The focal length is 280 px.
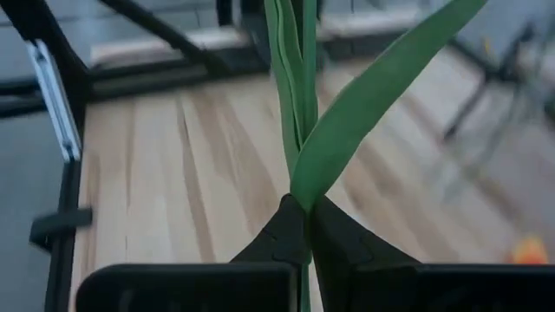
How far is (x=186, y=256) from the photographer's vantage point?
30.3 cm

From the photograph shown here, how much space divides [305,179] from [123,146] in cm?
36.8

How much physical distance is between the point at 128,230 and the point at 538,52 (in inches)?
20.05

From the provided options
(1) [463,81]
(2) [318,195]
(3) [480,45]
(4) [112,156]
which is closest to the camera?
(2) [318,195]

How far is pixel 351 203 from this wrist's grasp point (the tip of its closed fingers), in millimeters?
263

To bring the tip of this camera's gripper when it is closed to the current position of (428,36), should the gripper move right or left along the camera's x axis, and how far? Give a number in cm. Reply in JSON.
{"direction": "right", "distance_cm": 3.9}

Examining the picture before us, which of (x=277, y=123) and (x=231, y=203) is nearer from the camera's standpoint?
(x=231, y=203)

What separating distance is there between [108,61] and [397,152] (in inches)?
19.91

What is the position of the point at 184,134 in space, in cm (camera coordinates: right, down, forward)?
(-13.8, -3.3, 41.2)

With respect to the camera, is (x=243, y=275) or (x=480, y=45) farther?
(x=480, y=45)

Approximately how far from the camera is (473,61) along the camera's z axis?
578mm

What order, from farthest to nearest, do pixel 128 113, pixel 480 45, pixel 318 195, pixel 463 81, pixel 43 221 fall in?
1. pixel 480 45
2. pixel 463 81
3. pixel 128 113
4. pixel 43 221
5. pixel 318 195

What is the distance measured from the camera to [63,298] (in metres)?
0.270

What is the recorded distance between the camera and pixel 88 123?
41.6cm

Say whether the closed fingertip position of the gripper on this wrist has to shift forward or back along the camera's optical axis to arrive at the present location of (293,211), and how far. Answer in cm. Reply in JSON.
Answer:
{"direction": "back", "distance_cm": 2.0}

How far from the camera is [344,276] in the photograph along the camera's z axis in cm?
6.4

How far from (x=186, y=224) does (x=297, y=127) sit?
0.850 feet

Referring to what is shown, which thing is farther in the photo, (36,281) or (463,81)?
(463,81)

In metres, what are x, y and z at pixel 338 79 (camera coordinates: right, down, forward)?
(0.111, -0.144, 0.518)

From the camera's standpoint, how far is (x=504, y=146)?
1.433 feet

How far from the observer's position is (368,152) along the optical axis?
1.353 ft

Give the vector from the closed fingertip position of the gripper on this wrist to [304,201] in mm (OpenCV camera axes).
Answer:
(-1, -3, -11)

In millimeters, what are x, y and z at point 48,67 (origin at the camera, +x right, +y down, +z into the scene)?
(-298, -117, 360)

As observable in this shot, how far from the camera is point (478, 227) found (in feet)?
1.134

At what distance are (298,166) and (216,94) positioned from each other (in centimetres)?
40.0

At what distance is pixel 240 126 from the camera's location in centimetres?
43.0

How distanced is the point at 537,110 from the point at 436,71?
0.594ft
